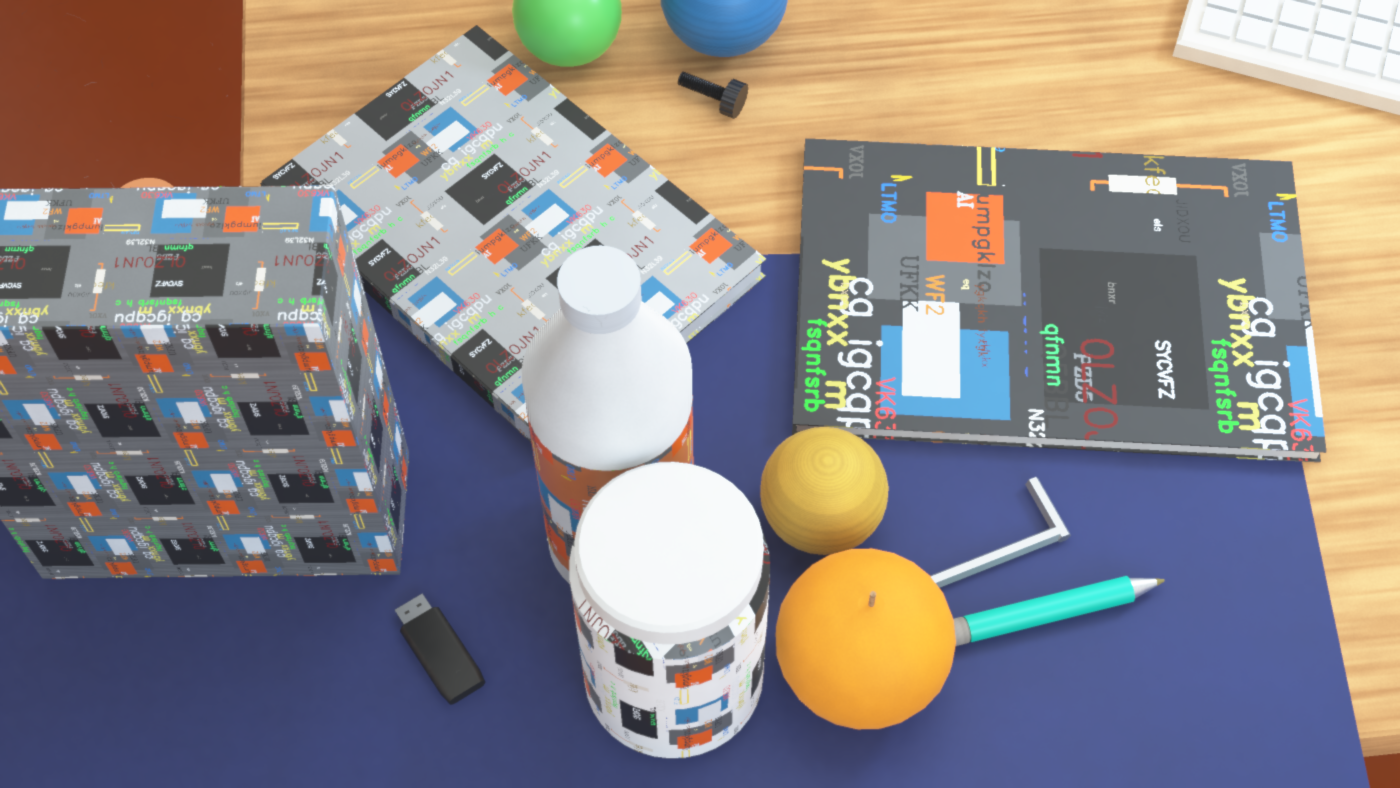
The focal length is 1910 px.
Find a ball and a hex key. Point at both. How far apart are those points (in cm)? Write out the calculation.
Ball: pixel (824, 490), depth ~ 82.1 cm
Hex key: pixel (1013, 548), depth ~ 85.9 cm
Offset across the image ~ 9.2 cm
Depth offset = 85.9 - 82.1 = 3.8 cm
Straight-line distance = sqrt(offset across the image**2 + depth offset**2) = sqrt(9.2**2 + 3.8**2) = 10.0 cm
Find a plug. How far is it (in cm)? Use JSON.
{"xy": [439, 650], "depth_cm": 83.4}
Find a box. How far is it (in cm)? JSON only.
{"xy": [193, 386], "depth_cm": 71.6}
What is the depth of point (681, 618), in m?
0.70
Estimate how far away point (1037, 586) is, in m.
0.86
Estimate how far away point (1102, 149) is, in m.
0.98
